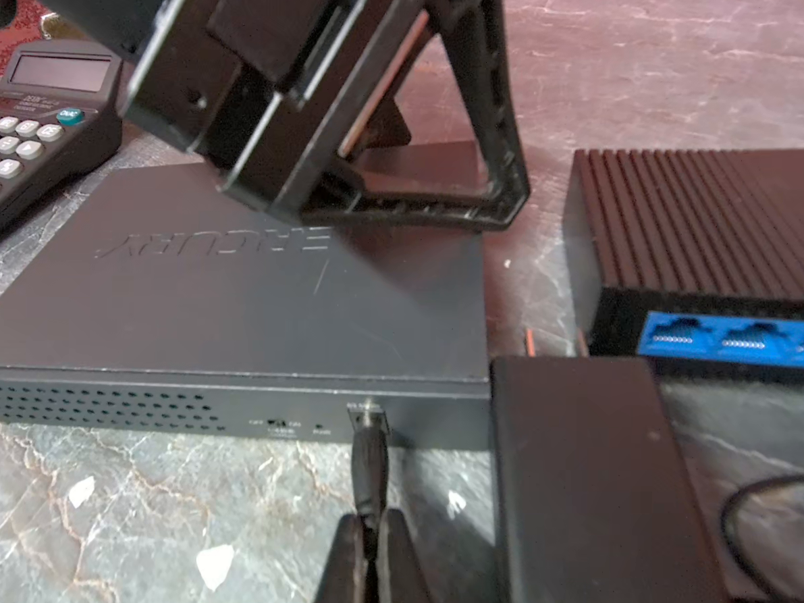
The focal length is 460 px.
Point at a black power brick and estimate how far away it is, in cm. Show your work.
Position in the image: (607, 563)
Endpoints: (496, 516), (697, 507)
Apparent size = sqrt((697 - 496)^2 + (516 - 507)^2) = 201 px
Physical size ≈ 3.4 cm
Depth = focal length * physical size / apparent size = 460 * 3.4 / 201 = 7.8 cm
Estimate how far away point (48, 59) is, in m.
0.294
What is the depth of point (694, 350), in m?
0.110
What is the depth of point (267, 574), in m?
0.108
